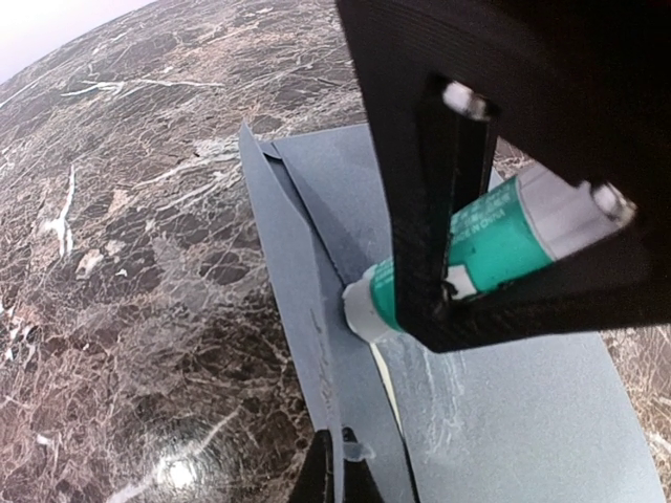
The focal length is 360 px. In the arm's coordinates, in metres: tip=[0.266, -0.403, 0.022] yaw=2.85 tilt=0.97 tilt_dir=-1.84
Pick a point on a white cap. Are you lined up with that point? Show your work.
White cap: pixel (362, 316)
Where the gripper would land if lowered vertically: (336, 444)
Gap right in the image ≈ 0.009 m
Gap up in the image ≈ 0.039 m
Image right, in the arm's axes = (cos(yaw), sin(yaw)) = (cos(2.85), sin(2.85)) = (-0.958, 0.287)
Image up, in the arm's axes = (-sin(yaw), cos(yaw)) = (-0.287, -0.958)
Move = gap right × image right + gap up × image up = 0.009 × (-0.958, 0.287) + 0.039 × (-0.287, -0.958) = (-0.020, -0.035) m
Goal = tip + move = (0.266, -0.403) + (-0.020, -0.035) = (0.246, -0.438) m
Length of the move = √((-0.020)² + (-0.035)²) = 0.040 m
Lined up (within 0.02 m)? 0.040 ≥ 0.02, so no
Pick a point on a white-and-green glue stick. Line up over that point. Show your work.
White-and-green glue stick: pixel (535, 220)
Where the gripper would land if lowered vertically: (336, 444)
Gap right in the image ≈ 0.037 m
Gap up in the image ≈ 0.031 m
Image right, in the arm's axes = (cos(yaw), sin(yaw)) = (cos(2.85), sin(2.85)) = (-0.958, 0.287)
Image up, in the arm's axes = (-sin(yaw), cos(yaw)) = (-0.287, -0.958)
Move = gap right × image right + gap up × image up = 0.037 × (-0.958, 0.287) + 0.031 × (-0.287, -0.958) = (-0.044, -0.019) m
Goal = tip + move = (0.266, -0.403) + (-0.044, -0.019) = (0.222, -0.422) m
Length of the move = √((-0.044)² + (-0.019)²) = 0.048 m
Lined up before the move (within 0.02 m)? 0.048 ≥ 0.02, so no
